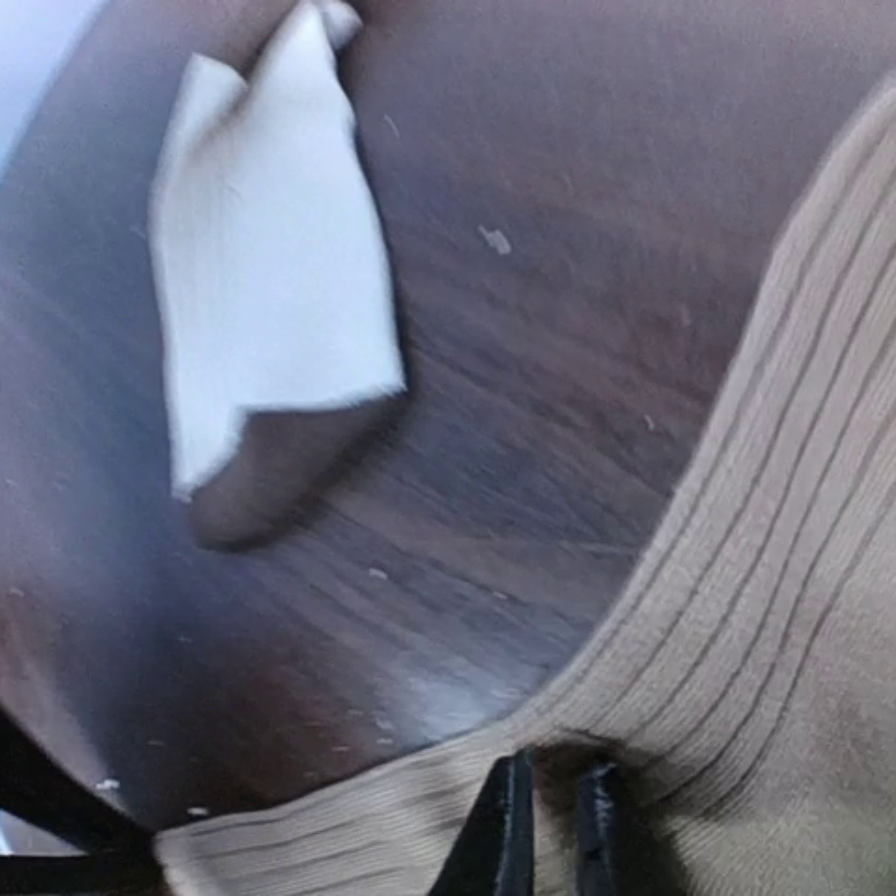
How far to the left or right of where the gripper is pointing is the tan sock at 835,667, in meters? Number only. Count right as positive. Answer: 0.042
